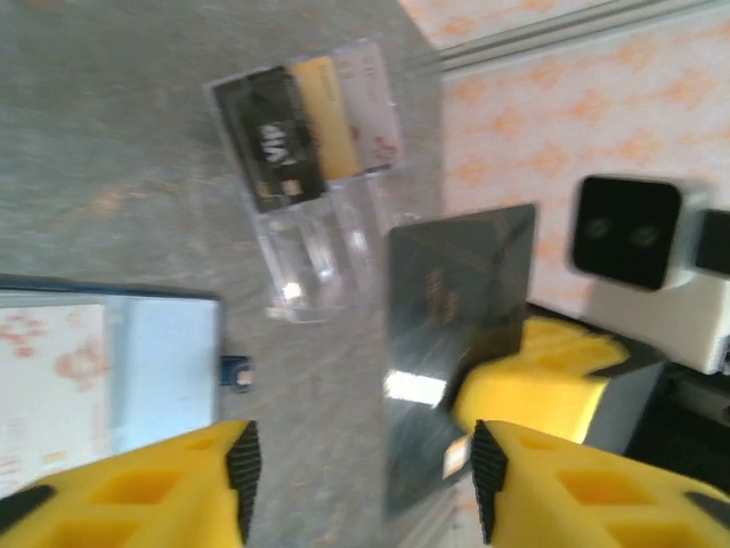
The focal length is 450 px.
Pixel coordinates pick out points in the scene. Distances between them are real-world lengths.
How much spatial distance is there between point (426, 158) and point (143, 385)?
53.1 centimetres

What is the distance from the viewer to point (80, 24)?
0.774 ft

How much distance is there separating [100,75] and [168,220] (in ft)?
0.285

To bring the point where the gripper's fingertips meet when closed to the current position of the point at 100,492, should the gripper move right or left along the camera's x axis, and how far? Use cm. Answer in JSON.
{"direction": "left", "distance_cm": 3.8}

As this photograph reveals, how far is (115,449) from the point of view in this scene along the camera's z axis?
0.237 meters

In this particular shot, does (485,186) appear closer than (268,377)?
No

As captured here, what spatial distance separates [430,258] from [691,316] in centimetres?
11.8

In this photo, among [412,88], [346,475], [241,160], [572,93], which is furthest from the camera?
[572,93]

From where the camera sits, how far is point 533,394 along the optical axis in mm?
122

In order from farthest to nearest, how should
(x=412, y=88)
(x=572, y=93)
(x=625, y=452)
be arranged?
(x=572, y=93)
(x=412, y=88)
(x=625, y=452)

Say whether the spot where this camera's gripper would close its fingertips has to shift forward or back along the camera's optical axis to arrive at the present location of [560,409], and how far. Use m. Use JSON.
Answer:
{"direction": "forward", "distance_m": 0.027}

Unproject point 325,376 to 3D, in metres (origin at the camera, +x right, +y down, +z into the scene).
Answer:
(-0.032, 0.096, 0.428)

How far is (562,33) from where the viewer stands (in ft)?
2.258

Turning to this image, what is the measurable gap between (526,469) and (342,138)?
0.305 m

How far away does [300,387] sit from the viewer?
39.4cm

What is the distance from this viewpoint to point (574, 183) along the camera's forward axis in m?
0.690

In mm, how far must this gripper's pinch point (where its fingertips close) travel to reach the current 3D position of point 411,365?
25

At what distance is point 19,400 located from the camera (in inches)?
7.84

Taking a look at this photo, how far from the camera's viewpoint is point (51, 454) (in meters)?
0.209

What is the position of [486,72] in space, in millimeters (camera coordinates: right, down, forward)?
(219, -350, 771)

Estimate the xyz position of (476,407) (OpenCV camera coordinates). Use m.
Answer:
(0.032, 0.036, 0.124)

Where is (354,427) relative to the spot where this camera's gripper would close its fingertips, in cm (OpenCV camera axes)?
(-0.7, 12.6, 37.9)

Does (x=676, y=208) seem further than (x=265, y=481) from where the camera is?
No

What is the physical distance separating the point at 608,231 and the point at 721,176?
587 millimetres

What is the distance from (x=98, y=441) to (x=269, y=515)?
0.177 meters

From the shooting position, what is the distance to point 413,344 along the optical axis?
0.363 feet

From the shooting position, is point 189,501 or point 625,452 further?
point 625,452
